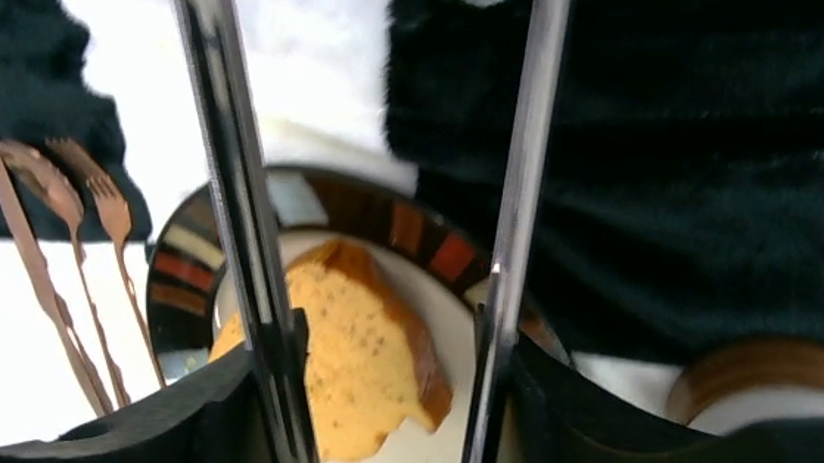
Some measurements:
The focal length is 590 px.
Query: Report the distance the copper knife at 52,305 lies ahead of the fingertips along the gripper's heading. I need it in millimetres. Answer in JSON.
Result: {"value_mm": 120}
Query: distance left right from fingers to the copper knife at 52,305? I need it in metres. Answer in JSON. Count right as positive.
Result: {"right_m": -0.216}
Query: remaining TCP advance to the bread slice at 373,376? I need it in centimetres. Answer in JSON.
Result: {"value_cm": 3.0}
